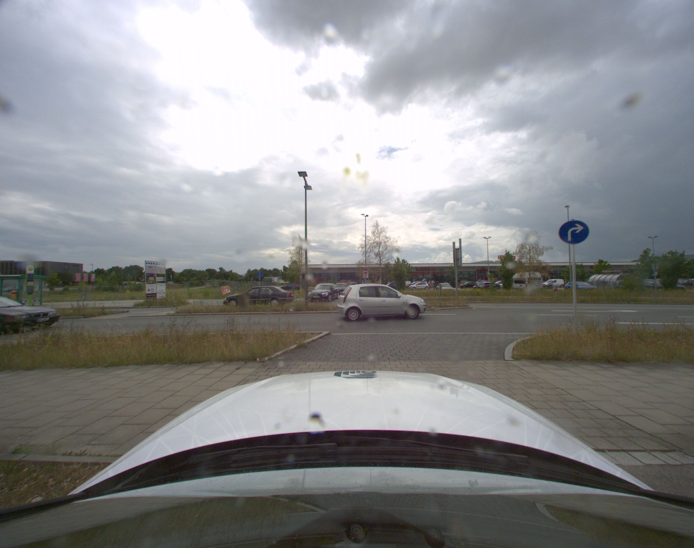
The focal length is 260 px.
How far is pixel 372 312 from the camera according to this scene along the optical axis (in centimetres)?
1051

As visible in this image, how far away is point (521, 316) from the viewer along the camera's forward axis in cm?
1126

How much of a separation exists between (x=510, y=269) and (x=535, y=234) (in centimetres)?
2796

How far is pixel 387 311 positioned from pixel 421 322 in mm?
1400

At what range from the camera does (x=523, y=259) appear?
25.8 meters

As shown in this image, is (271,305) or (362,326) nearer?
(362,326)

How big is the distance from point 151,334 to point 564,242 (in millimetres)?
10756

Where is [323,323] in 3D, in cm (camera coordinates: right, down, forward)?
(-107, 192, 983)

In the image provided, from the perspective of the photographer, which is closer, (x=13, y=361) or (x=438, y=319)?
(x=13, y=361)

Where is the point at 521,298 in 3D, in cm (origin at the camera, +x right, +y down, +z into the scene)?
(1252, 189, 1921)

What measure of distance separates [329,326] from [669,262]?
39.9m

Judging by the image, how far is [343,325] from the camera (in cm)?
939

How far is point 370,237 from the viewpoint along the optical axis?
2819 centimetres

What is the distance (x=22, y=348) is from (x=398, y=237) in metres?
25.2

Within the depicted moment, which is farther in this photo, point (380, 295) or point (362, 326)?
point (380, 295)

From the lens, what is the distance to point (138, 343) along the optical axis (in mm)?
5932

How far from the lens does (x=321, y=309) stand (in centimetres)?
1350

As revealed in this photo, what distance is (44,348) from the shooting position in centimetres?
608

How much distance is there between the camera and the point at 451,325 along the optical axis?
9083 millimetres

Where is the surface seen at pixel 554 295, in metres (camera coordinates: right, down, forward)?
(15.63, 1.76, 20.06)

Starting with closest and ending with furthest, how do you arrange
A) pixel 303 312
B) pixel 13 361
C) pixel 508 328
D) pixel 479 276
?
pixel 13 361 < pixel 508 328 < pixel 303 312 < pixel 479 276

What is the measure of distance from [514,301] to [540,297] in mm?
1986

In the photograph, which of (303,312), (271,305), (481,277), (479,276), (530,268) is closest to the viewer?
(303,312)
